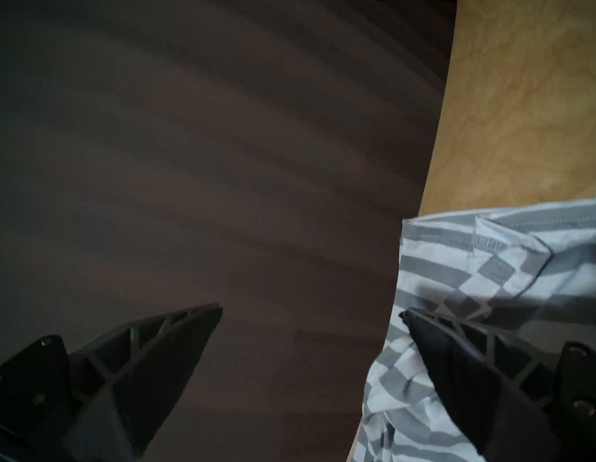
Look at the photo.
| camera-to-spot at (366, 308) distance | 90.4 centimetres. |
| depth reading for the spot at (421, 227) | 22.2 centimetres. |
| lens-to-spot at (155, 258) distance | 61.2 centimetres. |
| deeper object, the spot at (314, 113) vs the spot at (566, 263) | The spot at (314, 113). |
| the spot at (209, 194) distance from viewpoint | 65.0 centimetres. |
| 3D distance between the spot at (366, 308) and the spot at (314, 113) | 63.0 centimetres. |
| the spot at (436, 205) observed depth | 22.9 centimetres. |
